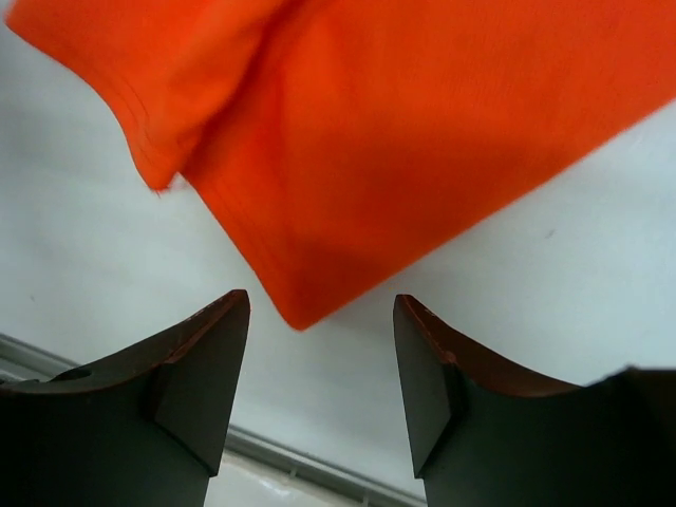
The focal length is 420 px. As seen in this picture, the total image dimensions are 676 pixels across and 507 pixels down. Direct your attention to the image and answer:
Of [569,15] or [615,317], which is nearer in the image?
[569,15]

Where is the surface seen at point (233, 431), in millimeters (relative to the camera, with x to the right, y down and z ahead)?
(-72, 117, 282)

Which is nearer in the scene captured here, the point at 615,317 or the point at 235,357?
the point at 235,357

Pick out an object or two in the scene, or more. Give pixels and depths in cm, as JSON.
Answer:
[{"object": "orange t-shirt", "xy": [402, 127], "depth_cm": 16.3}]

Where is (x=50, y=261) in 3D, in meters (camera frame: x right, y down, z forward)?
(-0.186, 0.001, 0.265)

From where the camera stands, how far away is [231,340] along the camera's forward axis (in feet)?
0.437

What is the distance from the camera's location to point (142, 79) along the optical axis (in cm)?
18.1

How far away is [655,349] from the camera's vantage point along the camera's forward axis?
0.583ft

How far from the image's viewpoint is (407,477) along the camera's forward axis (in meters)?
0.253

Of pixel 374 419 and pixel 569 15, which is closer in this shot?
pixel 569 15

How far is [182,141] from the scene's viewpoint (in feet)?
0.551

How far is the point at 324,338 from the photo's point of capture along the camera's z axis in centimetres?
22.7

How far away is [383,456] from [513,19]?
233mm

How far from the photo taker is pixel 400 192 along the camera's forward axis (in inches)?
6.82

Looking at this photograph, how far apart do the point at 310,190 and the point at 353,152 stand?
0.026 meters

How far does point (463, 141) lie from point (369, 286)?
0.076m

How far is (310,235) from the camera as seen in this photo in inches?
7.58

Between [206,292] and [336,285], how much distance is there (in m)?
0.084
